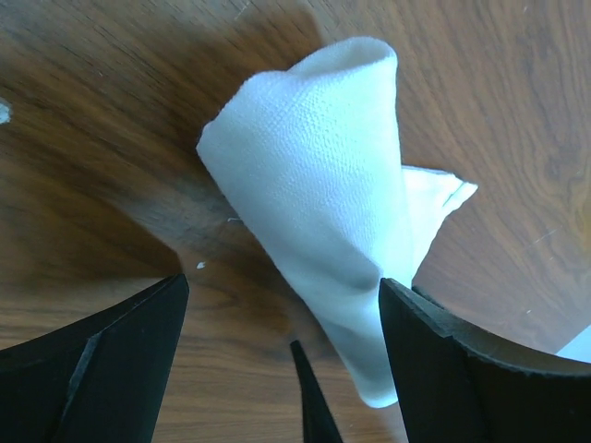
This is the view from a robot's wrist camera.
- the off-white cloth napkin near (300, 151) z-depth: 0.10 m
